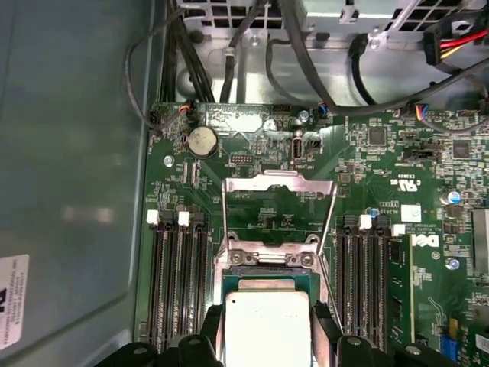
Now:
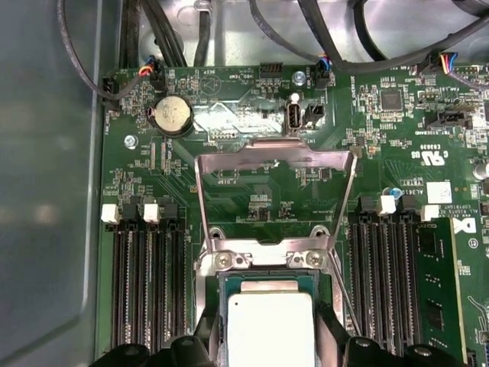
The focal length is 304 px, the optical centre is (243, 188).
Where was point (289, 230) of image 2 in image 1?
[289, 237]
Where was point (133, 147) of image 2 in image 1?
[170, 165]
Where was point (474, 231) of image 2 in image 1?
[437, 245]
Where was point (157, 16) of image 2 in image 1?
[193, 60]
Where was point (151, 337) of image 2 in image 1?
[178, 313]
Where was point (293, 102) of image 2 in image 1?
[296, 137]
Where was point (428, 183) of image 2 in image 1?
[402, 205]
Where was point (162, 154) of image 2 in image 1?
[192, 171]
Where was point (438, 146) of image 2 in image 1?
[412, 176]
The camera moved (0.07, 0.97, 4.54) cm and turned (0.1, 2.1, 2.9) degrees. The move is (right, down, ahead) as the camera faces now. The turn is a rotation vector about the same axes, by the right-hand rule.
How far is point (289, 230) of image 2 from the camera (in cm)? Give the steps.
In image 1: (289, 237)
Lens distortion: small
With the camera's turn undone = (289, 237) rotated by (-0.1, -2.1, -2.9) degrees = (280, 235)
Parallax in x = 280 - 289 = -9 px, too small to triangulate
Depth by eye ≈ 16.2 cm
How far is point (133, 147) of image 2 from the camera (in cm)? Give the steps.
In image 1: (170, 165)
Lens distortion: small
With the camera's turn undone = (170, 165) rotated by (-0.1, -2.1, -2.9) degrees = (157, 169)
Parallax in x = 157 - 133 = 24 px
Pixels from centre = 157 - 243 = -86 px
Depth = (focal length * move right - pixels from centre * move ahead) / parallax = (304 * 0.07 - (-86) * 4.54) / 24 = (21.28 - (-390.44)) / 24 = 411.72 / 24 = 17.2 cm
